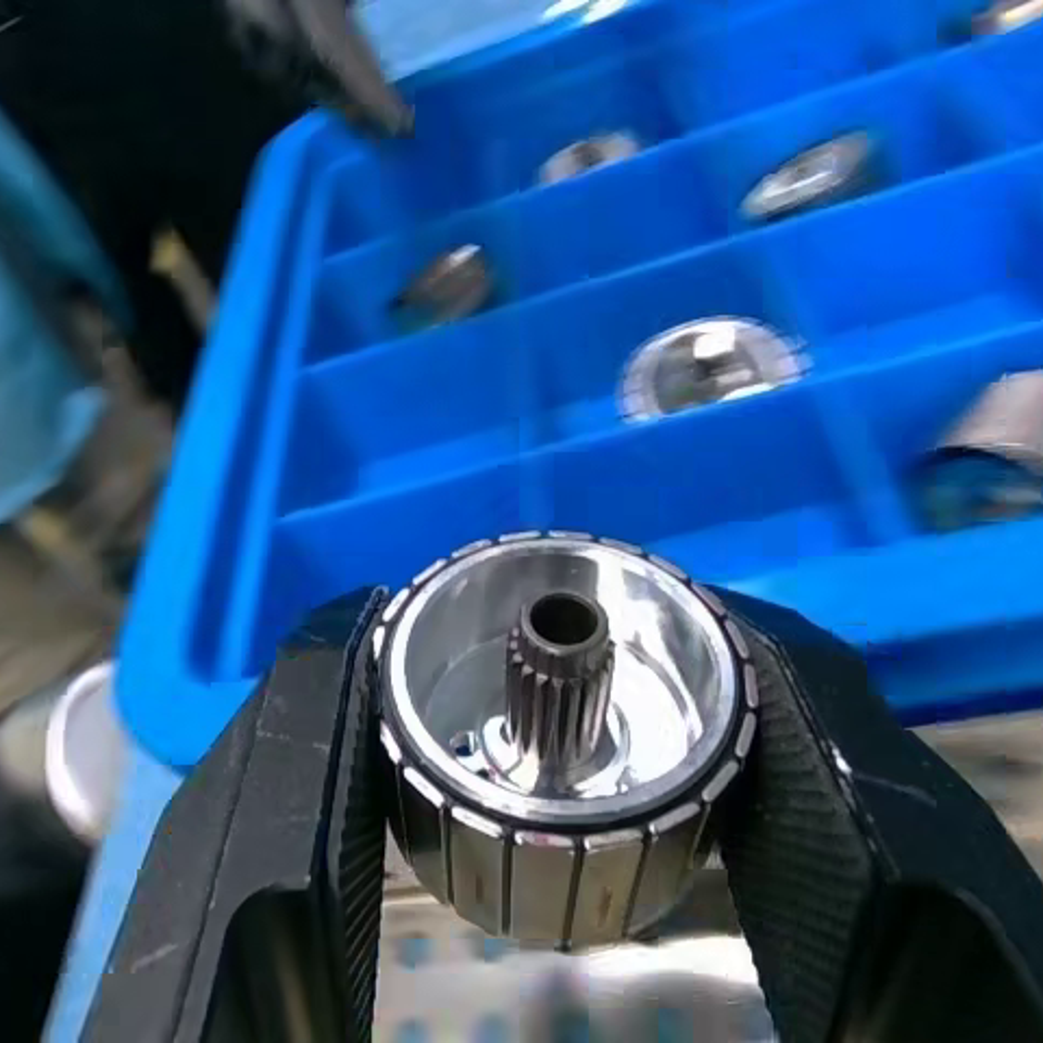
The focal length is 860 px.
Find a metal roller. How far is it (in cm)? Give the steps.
Position in the image: (555, 737)
Opposite edges: (552, 535), (590, 946)
Size in pixels = sqrt((590 - 552)^2 + (946 - 535)^2) = 413 px
Real size ≈ 4.0 cm
Depth = focal length * real size / size in pixels = 860 * 4.0 / 413 = 8.3 cm
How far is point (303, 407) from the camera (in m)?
0.188
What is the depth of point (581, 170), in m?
0.216
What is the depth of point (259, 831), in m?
0.063
